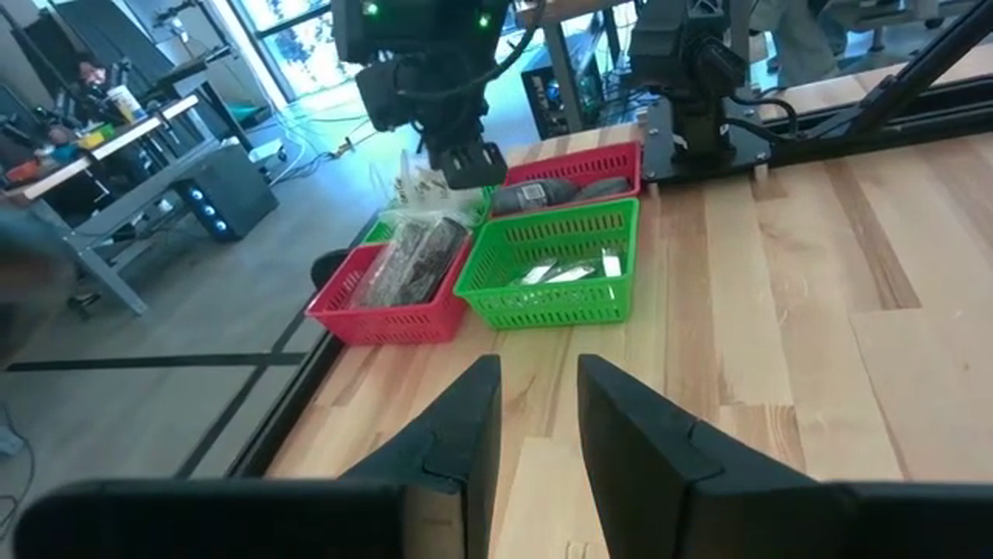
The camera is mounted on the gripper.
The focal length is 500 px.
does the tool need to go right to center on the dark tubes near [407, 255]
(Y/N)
N
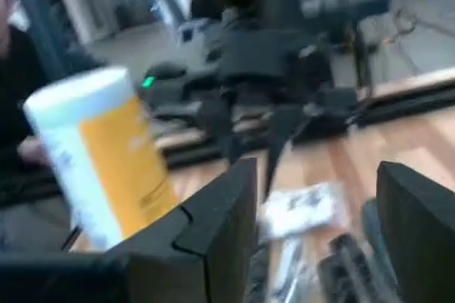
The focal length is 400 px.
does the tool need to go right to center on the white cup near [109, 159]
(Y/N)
N
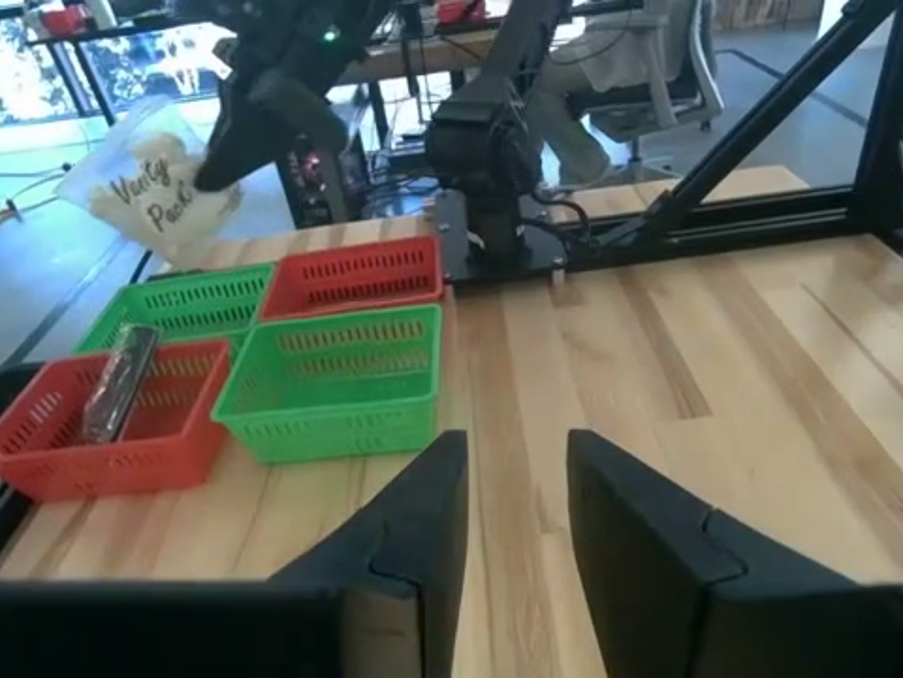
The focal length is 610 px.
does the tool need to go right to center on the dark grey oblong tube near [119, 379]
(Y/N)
N
